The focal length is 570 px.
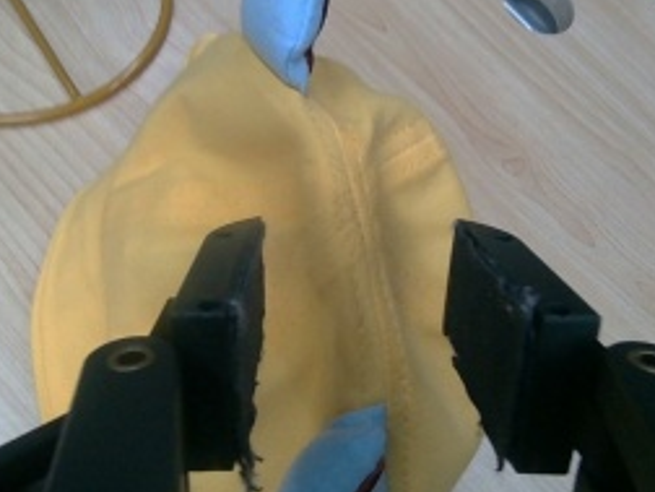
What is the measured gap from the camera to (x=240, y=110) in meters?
0.155

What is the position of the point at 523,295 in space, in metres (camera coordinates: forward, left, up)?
(0.078, -0.027, -0.007)

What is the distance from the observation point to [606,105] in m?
0.344

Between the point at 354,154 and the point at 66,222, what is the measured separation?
0.154m

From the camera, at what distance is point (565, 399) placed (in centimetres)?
7.7

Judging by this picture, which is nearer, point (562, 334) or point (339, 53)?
point (562, 334)

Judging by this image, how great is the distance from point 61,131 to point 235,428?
8.81 inches

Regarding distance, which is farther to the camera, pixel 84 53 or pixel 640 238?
pixel 640 238

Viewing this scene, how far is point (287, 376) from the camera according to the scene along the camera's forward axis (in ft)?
0.485

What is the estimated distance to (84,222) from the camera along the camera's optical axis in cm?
22.8

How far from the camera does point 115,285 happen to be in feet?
0.621

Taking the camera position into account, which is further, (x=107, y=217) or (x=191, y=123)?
(x=107, y=217)

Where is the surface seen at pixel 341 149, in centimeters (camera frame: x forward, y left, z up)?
(13.6, -0.3, 2.3)

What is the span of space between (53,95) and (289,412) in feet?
0.654

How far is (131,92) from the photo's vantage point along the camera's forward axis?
0.270 m

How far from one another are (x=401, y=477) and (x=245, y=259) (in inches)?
2.99

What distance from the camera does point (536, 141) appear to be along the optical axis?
0.322 meters
